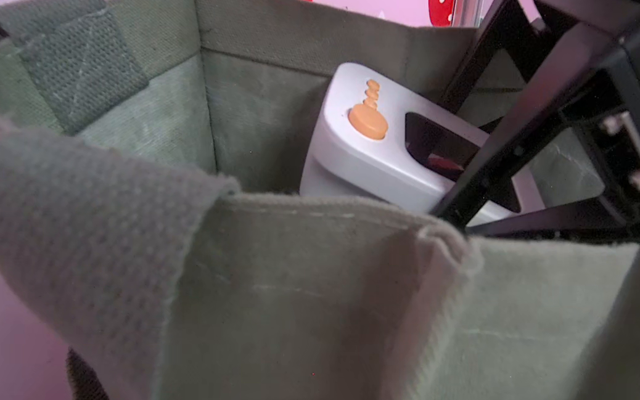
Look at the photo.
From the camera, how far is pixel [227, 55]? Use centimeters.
22.3
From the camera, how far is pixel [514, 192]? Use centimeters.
15.1
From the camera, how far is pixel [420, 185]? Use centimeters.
14.3
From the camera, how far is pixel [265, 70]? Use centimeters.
22.1
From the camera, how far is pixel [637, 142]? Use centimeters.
10.1
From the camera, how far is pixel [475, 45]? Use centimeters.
18.1
